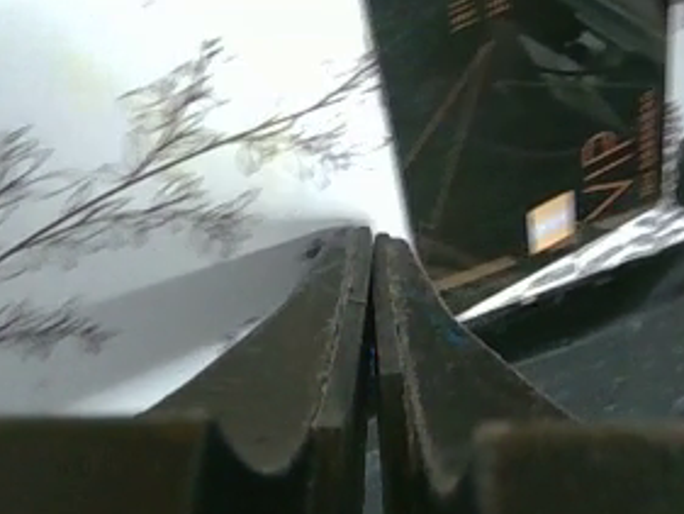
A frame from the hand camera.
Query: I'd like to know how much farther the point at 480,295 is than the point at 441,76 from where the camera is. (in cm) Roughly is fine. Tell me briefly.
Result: Approximately 4 centimeters.
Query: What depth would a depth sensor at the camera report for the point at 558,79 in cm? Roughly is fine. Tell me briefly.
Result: 15 centimeters.
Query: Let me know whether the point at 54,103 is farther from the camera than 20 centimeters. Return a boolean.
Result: false
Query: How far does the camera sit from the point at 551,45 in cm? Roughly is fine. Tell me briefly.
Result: I'd estimate 15 centimeters.
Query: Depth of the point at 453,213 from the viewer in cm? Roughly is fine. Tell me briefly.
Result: Maybe 16 centimeters.
